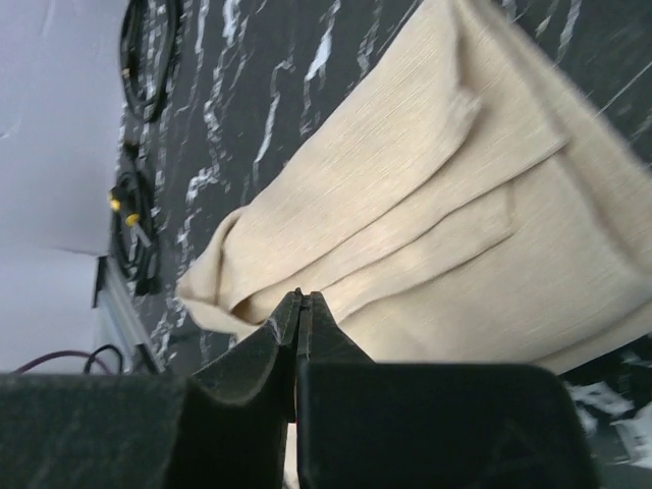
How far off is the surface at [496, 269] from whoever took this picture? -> 16.5 cm
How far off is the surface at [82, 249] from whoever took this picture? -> 62.9 cm
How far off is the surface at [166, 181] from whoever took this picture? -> 44.9 cm
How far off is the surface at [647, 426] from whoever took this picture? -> 13.7 cm
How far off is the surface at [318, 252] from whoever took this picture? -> 23.4 cm
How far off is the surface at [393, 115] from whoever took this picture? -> 18.7 cm
